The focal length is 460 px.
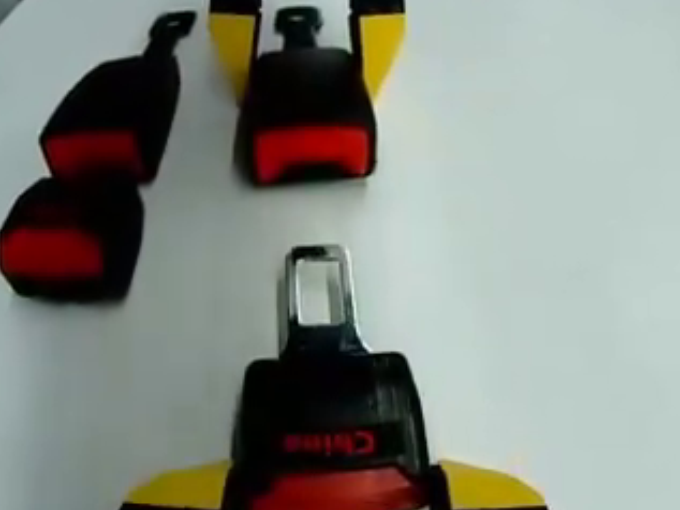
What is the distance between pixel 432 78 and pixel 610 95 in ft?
0.415

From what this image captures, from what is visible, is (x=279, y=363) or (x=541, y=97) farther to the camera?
(x=541, y=97)

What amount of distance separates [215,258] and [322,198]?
0.164 feet

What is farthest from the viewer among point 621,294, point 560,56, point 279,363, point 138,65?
point 560,56

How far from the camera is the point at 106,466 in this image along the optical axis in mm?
123

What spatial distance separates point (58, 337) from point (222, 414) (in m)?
0.070

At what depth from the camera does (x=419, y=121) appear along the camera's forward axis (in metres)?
0.214

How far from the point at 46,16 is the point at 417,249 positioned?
0.350m

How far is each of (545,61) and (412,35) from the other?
90mm

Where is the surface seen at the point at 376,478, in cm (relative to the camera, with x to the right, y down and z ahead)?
(0.9, 5.5, 10.2)

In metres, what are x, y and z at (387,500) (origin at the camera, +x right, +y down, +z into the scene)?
(0.012, 0.062, 0.102)

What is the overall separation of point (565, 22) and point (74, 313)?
380 mm

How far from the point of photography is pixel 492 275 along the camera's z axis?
16.9cm

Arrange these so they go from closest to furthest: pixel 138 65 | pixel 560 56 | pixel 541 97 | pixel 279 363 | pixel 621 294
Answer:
pixel 279 363, pixel 621 294, pixel 138 65, pixel 541 97, pixel 560 56

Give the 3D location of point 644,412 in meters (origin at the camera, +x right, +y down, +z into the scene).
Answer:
(0.119, 0.062, 0.141)

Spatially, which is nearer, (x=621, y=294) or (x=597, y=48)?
(x=621, y=294)

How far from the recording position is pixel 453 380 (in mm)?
147

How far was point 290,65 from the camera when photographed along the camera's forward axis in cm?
18.7

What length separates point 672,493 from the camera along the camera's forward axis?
122 mm

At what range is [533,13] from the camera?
0.296 m

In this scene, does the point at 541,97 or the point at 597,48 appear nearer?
the point at 541,97

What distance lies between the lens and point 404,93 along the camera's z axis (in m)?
0.226

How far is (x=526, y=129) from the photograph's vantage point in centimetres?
21.7
